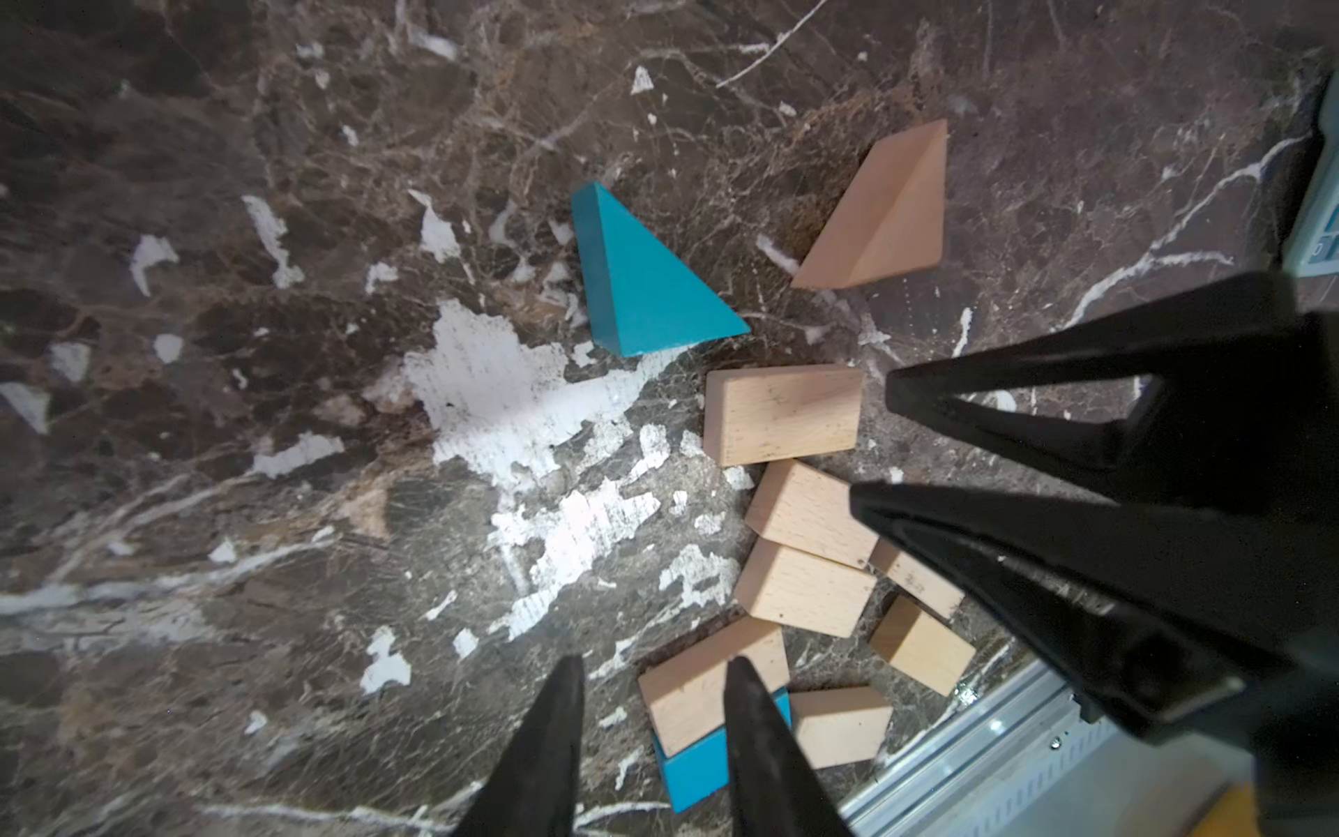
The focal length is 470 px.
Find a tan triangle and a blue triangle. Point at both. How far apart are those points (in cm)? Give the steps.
Tan triangle: at (881, 217), depth ≈ 14.6 cm
Blue triangle: at (646, 290), depth ≈ 12.0 cm
Difference in the image plane ≈ 7.8 cm
Depth difference = 14.6 − 12.0 = 2.6 cm
Straight-line distance = √(difference in the image plane² + depth difference²) = √(7.8² + 2.6²) = 8.2 cm
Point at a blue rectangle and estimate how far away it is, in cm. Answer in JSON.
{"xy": [696, 768], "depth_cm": 19.3}
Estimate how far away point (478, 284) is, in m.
0.133
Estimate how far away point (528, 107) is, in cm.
12.7
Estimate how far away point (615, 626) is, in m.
0.178
